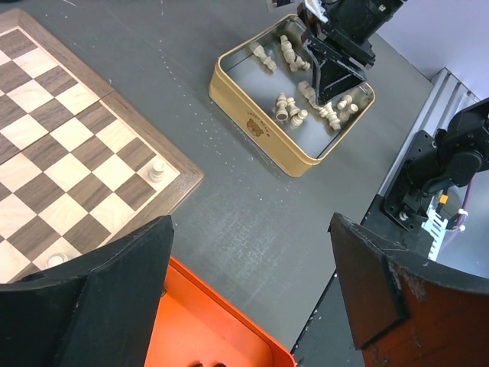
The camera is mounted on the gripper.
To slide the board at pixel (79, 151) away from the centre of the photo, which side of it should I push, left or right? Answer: right
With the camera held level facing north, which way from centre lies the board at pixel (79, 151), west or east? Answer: west
